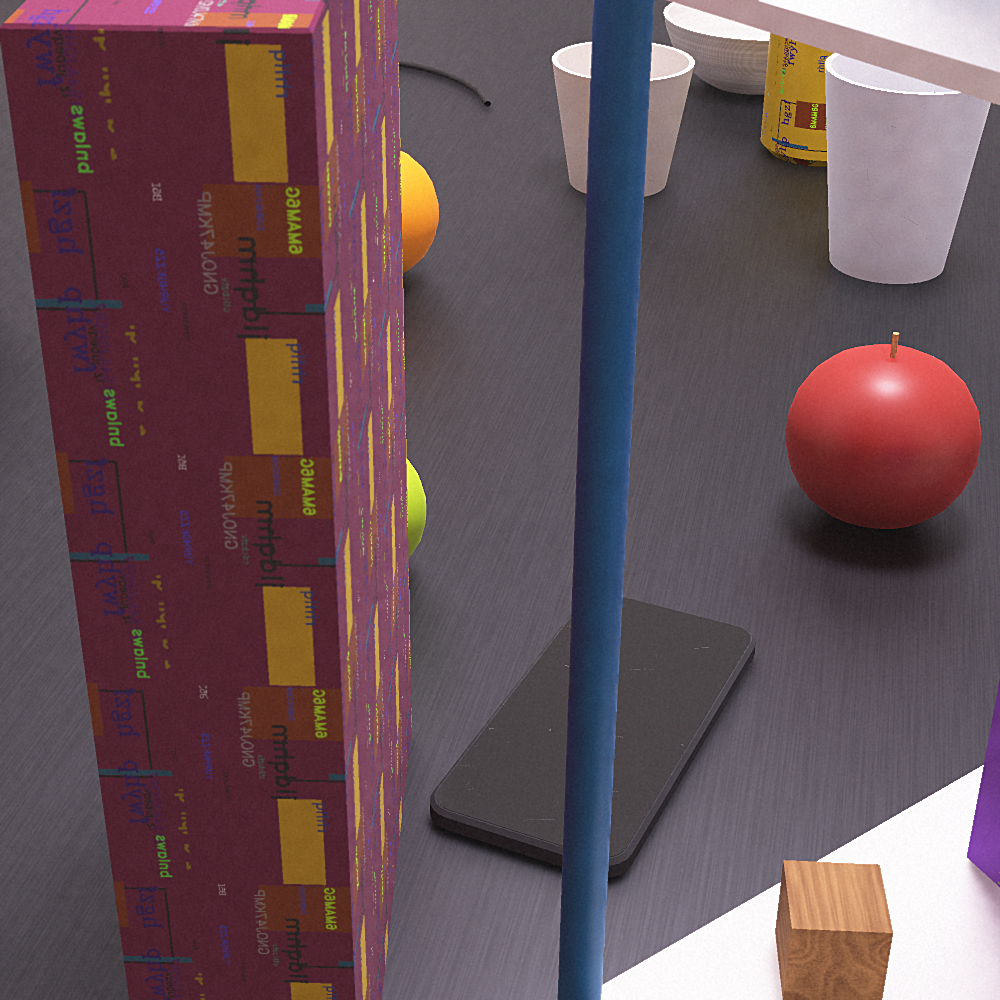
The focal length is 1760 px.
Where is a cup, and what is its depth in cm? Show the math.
Pixel: (895, 170)
Endpoints: (827, 160), (962, 199)
Size in the image = √((962 - 827)² + (199 - 160)²) = 141 px
Physical size ≈ 7.5 cm
Depth = focal length × physical size / size in the image = 1760 × 7.5 / 141 = 93.6 cm
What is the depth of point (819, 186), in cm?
108.6
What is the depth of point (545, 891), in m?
0.542
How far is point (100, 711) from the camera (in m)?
0.380
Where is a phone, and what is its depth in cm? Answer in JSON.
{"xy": [652, 736], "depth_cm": 59.6}
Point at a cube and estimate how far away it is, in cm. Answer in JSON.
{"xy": [832, 931], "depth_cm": 48.3}
